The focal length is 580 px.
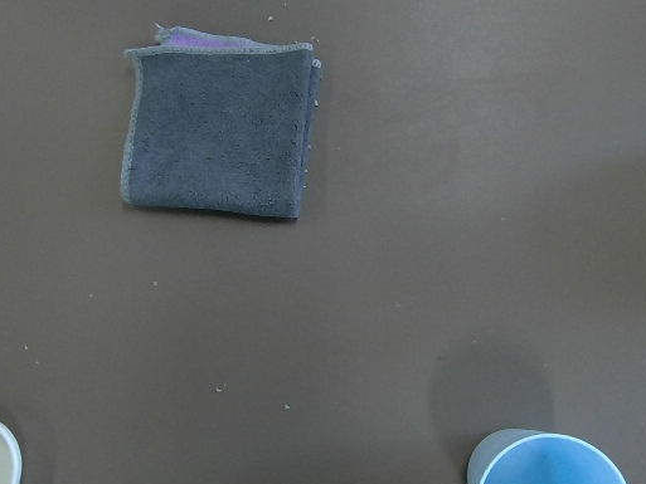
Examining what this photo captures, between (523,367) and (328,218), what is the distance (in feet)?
0.531

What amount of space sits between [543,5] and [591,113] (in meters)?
0.088

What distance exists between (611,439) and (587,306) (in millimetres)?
85

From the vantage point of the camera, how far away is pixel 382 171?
15.87 inches

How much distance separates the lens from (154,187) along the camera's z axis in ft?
1.308

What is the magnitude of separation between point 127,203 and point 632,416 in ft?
1.182

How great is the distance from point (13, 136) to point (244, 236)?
0.611 ft

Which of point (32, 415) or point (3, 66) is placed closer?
point (32, 415)

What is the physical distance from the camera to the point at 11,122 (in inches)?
16.85

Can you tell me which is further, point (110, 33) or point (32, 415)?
point (110, 33)

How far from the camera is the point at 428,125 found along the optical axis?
1.334 ft

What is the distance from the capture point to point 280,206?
0.391 metres

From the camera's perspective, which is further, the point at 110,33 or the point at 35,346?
the point at 110,33

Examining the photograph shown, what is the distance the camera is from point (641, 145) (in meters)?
0.394

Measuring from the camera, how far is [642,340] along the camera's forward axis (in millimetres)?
372

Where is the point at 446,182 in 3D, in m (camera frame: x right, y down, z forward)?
(0.085, -0.041, 0.399)

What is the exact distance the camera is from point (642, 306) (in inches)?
14.77

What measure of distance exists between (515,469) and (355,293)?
14.9cm

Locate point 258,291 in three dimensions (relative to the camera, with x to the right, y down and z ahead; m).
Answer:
(-0.043, 0.033, 0.394)

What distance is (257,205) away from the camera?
0.392m

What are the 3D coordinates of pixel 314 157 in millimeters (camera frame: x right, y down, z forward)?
(-6, -59, 408)
